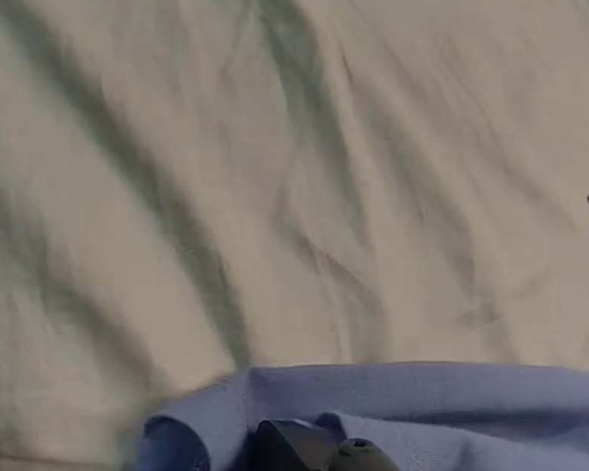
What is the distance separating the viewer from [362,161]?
155 mm

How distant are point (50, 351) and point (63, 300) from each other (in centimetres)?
1.4

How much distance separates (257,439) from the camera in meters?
0.110

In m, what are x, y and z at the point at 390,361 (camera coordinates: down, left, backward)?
(0.037, -0.031, -0.130)

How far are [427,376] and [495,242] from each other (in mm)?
66

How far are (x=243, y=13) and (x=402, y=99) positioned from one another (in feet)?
0.248

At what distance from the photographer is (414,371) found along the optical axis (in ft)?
0.434

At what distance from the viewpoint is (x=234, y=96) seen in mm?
146

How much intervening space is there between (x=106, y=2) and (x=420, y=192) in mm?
142

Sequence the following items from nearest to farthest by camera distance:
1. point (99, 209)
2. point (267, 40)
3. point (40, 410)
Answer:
point (40, 410) → point (99, 209) → point (267, 40)

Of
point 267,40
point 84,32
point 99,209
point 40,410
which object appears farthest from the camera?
point 267,40

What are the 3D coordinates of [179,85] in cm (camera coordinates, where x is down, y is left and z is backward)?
(-5.2, 3.7, -13.9)

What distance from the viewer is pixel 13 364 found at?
3.45 inches

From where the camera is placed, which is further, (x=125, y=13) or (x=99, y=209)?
(x=125, y=13)

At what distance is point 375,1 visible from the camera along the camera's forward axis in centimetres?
21.0

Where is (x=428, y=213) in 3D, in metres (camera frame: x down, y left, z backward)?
(-0.008, -0.050, -0.158)

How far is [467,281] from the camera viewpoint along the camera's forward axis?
15.4cm

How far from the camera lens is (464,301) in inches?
5.91

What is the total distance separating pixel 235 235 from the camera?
12.4cm

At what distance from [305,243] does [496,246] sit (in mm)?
87

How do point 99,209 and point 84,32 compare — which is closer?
point 99,209

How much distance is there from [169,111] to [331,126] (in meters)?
0.059
